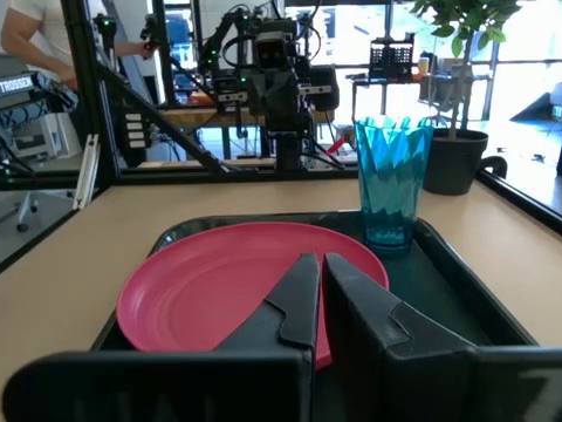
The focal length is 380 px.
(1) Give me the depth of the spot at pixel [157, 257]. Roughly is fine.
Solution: 41 cm
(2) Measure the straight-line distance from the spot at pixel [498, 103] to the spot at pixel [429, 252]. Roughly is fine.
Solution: 565 cm
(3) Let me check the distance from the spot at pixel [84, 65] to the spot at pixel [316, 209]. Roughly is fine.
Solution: 51 cm
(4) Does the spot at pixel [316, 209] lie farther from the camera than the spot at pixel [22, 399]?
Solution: Yes
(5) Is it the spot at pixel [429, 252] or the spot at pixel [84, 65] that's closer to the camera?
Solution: The spot at pixel [429, 252]
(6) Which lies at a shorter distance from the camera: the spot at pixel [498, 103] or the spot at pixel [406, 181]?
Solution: The spot at pixel [406, 181]
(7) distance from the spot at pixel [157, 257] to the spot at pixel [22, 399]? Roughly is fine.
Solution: 40 cm
